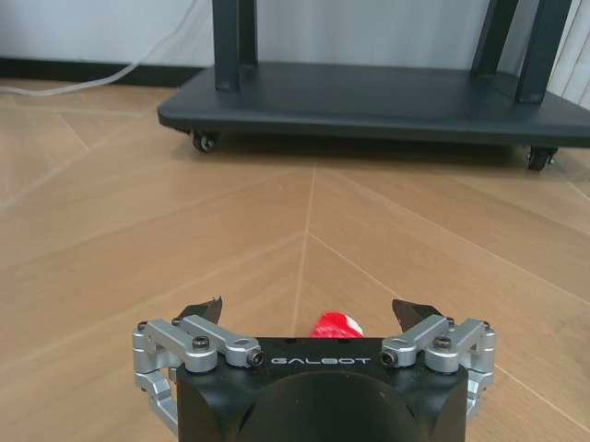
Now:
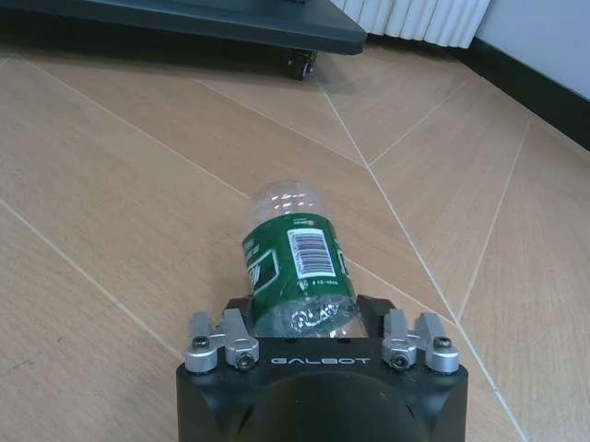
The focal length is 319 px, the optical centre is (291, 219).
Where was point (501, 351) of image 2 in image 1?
out of view
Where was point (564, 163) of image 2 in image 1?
out of view
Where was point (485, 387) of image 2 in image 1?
out of view
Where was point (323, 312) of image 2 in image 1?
out of view
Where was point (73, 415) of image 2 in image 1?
out of view
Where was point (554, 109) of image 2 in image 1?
out of view
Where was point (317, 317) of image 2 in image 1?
out of view
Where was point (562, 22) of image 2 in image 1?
out of view
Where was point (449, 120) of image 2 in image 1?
out of view
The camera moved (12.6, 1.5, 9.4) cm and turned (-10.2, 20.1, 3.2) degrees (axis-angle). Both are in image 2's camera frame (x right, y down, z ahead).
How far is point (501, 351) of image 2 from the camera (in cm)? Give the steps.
Same point in image 1: out of view, so can't triangulate
Depth by eye ≈ 21.9 cm
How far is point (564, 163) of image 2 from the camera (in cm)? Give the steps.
Same point in image 1: out of view, so can't triangulate
Depth by eye ≈ 48.5 cm
